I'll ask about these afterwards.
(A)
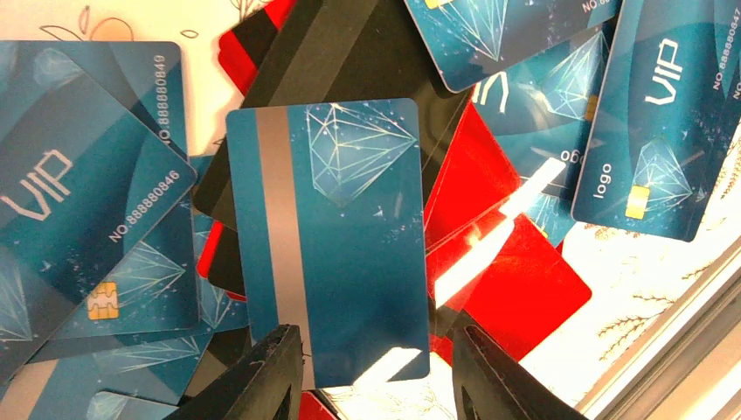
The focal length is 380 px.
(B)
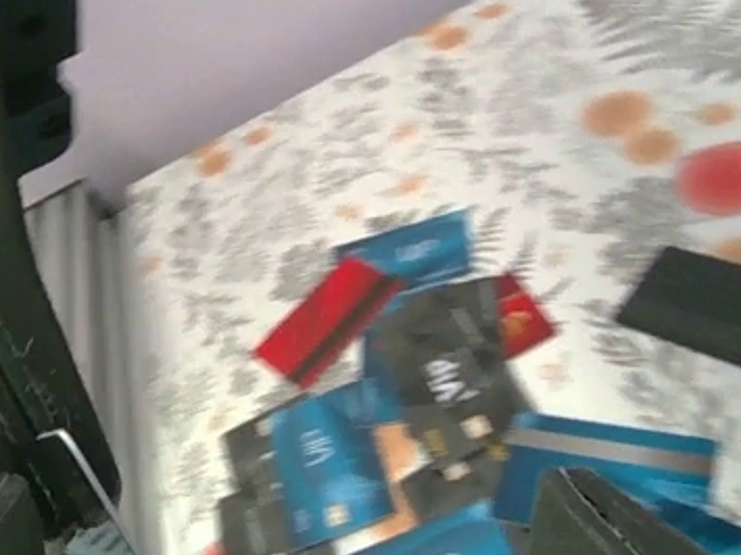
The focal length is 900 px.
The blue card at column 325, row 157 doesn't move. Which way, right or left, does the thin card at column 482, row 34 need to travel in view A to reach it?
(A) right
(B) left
B
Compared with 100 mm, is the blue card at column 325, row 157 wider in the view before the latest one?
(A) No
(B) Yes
A
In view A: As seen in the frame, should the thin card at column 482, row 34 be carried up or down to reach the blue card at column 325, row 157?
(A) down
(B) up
A
